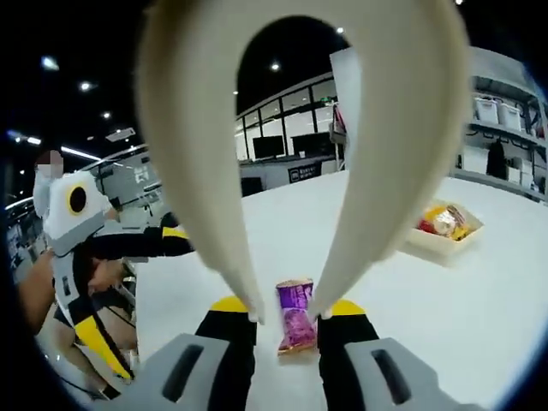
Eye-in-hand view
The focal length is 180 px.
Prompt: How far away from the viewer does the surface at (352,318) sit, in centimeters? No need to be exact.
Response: I'd estimate 7 cm.

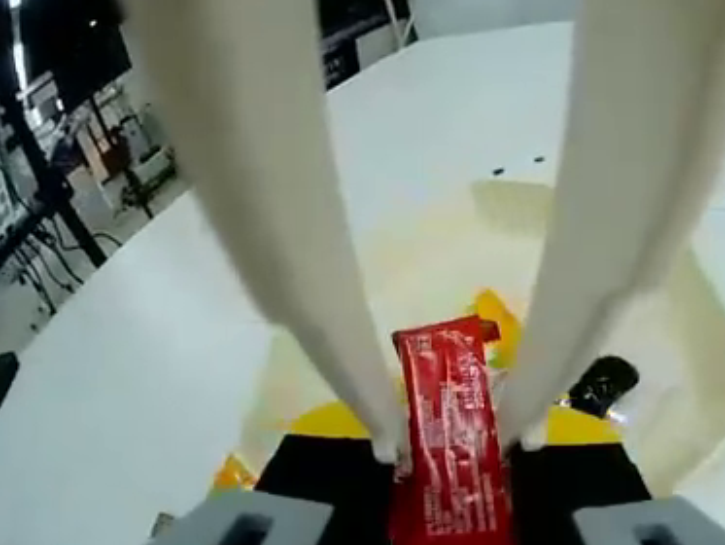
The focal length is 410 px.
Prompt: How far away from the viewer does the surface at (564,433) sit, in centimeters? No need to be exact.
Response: I'd estimate 8 cm.

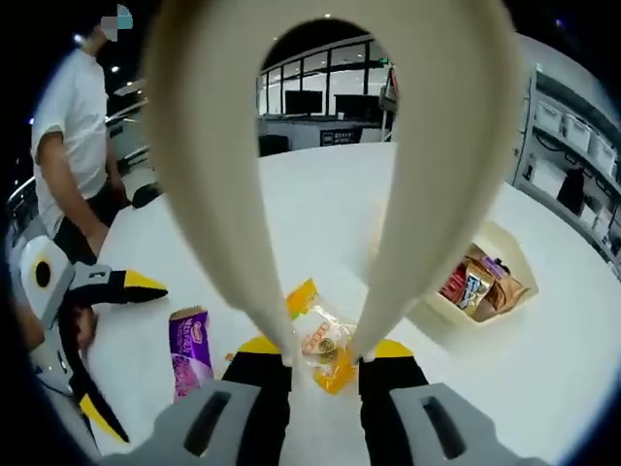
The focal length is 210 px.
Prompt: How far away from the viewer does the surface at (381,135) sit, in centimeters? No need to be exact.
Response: I'd estimate 219 cm.

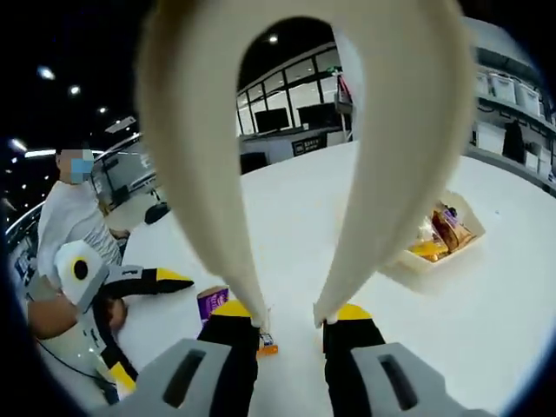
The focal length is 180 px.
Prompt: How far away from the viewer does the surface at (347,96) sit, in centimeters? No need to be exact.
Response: I'd estimate 199 cm.

